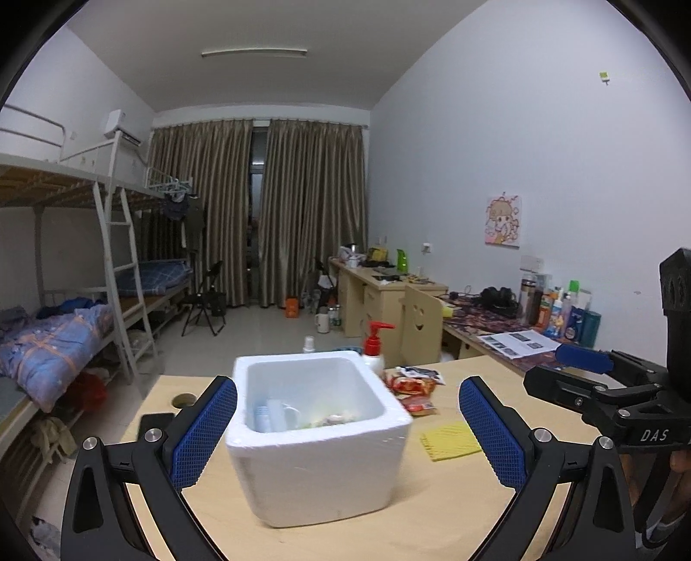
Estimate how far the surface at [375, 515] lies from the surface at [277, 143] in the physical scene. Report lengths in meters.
3.95 m
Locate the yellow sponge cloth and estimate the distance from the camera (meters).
[449, 440], 0.39 m
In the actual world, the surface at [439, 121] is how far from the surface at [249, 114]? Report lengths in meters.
I'd say 2.76 m.
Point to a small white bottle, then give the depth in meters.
[309, 343], 0.51 m
